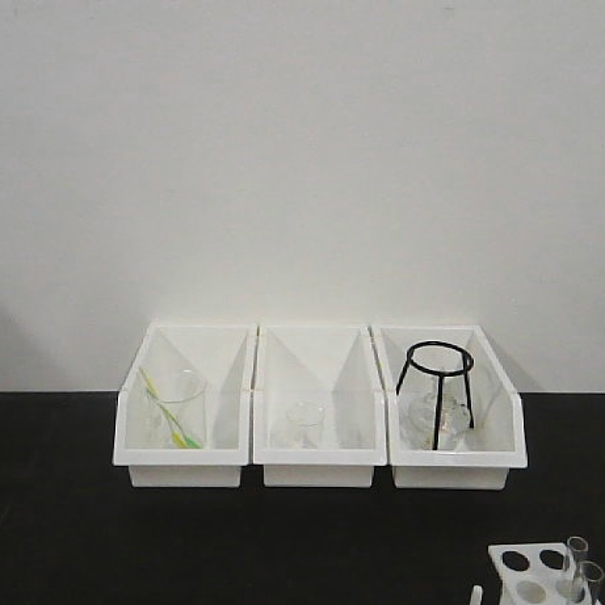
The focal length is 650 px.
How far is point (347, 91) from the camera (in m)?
0.792
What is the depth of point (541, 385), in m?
0.966
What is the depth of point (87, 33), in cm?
77.1
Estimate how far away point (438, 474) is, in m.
0.762
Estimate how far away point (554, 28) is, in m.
0.765
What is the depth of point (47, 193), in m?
0.849
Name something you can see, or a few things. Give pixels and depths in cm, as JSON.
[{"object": "yellow green plastic dropper", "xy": [180, 435], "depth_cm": 84.0}, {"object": "black wire tripod stand", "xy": [438, 358], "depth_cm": 92.0}, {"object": "clear glass flask", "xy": [420, 396], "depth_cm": 94.7}, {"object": "small clear glass beaker", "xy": [303, 419], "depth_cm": 88.5}]
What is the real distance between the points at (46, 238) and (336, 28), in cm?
46.4
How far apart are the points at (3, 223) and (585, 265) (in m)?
0.796
